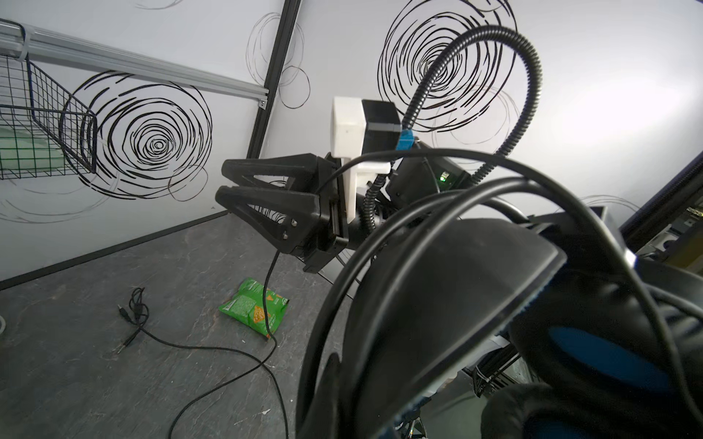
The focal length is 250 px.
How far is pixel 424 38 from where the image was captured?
615mm

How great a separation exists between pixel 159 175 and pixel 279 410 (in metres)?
0.621

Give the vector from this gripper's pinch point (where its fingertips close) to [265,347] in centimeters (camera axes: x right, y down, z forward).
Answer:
(-19.7, 22.5, 48.7)

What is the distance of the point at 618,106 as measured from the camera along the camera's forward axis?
515 mm

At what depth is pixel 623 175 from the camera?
1.767ft

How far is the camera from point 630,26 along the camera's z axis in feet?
1.577

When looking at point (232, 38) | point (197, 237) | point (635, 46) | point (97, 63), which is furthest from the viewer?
point (197, 237)

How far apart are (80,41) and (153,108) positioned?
0.163 metres

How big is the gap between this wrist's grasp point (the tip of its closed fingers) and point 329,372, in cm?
1.5

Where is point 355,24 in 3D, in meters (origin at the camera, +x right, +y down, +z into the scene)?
(0.018, -0.506, 0.667)

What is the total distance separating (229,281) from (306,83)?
601mm

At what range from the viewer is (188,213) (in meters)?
0.790

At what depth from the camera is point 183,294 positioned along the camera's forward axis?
0.597 meters

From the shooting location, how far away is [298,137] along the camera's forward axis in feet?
2.713

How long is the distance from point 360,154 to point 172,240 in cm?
74.9

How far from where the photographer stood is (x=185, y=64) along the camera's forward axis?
0.563m

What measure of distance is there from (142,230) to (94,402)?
1.378 ft

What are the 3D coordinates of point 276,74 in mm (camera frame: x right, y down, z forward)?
(-230, -441, 779)

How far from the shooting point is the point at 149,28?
1.564 ft

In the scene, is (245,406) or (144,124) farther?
(144,124)

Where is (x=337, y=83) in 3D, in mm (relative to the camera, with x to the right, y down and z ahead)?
(-36, -388, 729)

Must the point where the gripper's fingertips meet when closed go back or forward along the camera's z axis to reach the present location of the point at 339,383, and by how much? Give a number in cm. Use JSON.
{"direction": "back", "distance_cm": 2.0}

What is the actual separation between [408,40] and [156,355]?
0.875 metres

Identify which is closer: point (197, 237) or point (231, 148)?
point (197, 237)

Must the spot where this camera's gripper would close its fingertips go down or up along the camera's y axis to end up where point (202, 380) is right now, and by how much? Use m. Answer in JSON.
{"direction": "down", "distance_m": 0.236}

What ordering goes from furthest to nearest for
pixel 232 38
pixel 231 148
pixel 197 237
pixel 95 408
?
pixel 231 148, pixel 197 237, pixel 232 38, pixel 95 408

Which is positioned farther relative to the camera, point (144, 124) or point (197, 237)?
point (197, 237)
